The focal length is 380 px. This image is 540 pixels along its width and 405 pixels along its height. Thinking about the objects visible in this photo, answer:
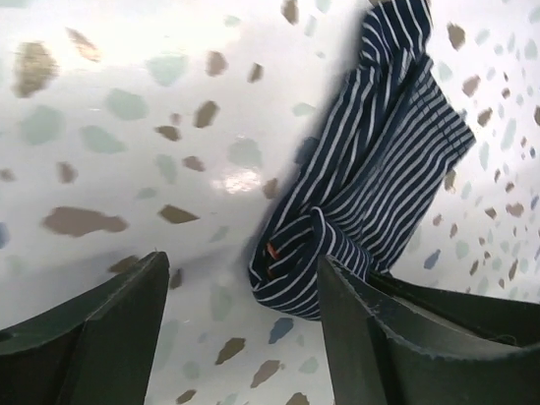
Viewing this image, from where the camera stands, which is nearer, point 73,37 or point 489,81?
point 73,37

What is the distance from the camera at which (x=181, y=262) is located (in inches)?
7.09

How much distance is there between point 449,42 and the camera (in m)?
0.252

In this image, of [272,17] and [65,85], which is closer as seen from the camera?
[65,85]

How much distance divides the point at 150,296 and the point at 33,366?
0.216ft

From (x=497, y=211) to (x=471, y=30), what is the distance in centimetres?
14.9

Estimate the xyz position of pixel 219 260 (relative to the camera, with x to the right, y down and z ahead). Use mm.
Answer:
(-25, 29, 191)

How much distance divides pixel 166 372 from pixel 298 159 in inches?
4.96

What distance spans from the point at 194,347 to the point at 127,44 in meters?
0.143

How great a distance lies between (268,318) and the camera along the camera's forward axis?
0.702 ft

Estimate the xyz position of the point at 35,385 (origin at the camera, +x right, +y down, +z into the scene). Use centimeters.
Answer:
(-3.7, 2.9, 6.0)

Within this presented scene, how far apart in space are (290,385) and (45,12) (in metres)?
0.225

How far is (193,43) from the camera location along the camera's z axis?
0.164m

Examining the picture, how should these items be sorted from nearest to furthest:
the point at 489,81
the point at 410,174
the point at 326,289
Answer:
1. the point at 326,289
2. the point at 410,174
3. the point at 489,81

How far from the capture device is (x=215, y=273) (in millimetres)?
191

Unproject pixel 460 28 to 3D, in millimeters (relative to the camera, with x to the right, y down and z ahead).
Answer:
(128, -116, 256)

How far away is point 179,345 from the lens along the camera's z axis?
0.615 feet

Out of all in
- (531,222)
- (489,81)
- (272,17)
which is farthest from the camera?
(531,222)

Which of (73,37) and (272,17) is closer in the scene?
(73,37)

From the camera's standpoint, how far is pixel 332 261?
13.3 centimetres

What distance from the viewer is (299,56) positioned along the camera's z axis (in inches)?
7.61

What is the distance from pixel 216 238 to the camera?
0.616 ft

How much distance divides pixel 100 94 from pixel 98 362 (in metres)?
0.105
